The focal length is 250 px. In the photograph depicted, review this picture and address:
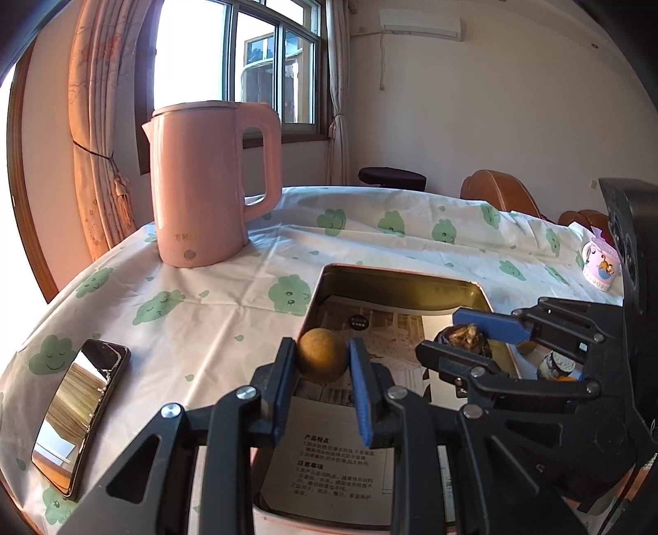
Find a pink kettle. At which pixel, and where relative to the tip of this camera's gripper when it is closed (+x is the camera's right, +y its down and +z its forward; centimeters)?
(210, 181), offset (-13.7, -15.8, 14.1)

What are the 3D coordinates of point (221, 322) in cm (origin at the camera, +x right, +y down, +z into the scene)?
(-9.4, 3.8, 22.0)

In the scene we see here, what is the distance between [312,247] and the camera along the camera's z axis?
0.34m

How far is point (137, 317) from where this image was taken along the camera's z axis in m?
0.22

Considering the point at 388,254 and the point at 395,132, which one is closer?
the point at 388,254

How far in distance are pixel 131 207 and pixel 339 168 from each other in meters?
1.90

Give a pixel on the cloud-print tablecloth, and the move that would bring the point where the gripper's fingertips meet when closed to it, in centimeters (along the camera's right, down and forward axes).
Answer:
(198, 313), offset (-12.4, -0.3, 9.9)

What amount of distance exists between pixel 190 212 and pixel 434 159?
244.8 cm

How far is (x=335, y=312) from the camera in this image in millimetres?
231

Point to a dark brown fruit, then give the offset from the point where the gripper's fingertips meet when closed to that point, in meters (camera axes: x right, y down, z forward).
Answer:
[467, 338], offset (0.086, -0.001, -0.002)

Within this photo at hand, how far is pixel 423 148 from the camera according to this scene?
80.86 inches

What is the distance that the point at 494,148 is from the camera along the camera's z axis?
1.73 meters

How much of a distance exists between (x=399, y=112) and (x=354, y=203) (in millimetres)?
2276

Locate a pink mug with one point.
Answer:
(601,266)

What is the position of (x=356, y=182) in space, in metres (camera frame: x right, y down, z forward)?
(0.346, -0.988, 2.368)

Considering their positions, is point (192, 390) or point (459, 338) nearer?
point (459, 338)

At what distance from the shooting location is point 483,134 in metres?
1.71

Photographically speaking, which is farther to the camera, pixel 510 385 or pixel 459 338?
pixel 459 338

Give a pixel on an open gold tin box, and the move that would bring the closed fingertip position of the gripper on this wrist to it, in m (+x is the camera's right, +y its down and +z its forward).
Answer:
(395, 276), offset (0.066, -0.040, 0.090)

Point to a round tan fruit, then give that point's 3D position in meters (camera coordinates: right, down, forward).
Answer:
(322,357), at (0.000, 0.033, 0.106)

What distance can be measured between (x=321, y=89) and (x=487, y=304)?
7.776ft

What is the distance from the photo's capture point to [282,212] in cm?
39.3

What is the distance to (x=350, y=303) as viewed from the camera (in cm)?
24.0
